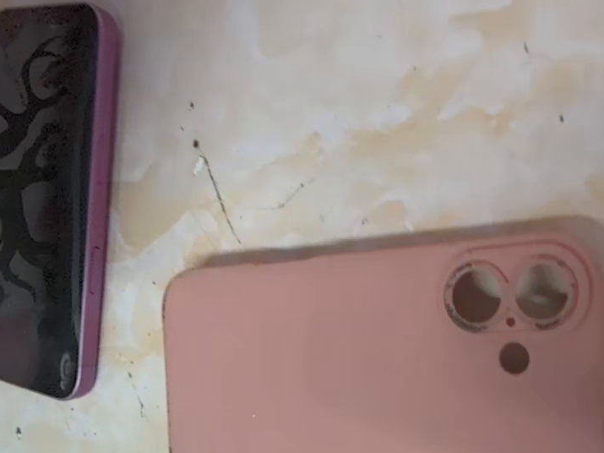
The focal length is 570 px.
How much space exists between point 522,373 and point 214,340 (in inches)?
4.12

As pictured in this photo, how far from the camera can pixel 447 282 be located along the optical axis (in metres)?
0.16

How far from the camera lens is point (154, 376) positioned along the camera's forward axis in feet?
0.75

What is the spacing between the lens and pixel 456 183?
0.17 m

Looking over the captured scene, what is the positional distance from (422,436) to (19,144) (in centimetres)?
20.2

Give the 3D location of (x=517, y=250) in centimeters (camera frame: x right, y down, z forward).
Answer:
(5.8, 0.6, 14.6)

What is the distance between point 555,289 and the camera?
5.49 inches

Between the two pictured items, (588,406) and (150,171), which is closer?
(588,406)

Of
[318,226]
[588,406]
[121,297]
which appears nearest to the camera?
[588,406]

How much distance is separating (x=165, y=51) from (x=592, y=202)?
16.5 cm

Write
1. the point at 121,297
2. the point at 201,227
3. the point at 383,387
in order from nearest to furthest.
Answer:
the point at 383,387, the point at 201,227, the point at 121,297

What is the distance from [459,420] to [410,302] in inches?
1.35

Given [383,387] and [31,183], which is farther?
[31,183]

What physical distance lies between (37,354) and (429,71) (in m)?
0.19

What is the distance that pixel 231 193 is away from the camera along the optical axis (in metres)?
0.21

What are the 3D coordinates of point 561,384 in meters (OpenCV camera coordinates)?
(0.068, 0.039, 0.137)

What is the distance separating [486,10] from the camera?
16.5cm

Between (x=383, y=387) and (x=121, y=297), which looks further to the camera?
(x=121, y=297)

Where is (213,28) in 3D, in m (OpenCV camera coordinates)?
(-0.029, -0.066, 0.221)

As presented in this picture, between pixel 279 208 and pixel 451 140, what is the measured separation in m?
0.06

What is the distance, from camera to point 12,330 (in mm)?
262

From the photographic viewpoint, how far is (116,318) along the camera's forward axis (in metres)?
0.24

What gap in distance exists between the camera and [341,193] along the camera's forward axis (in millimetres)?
188
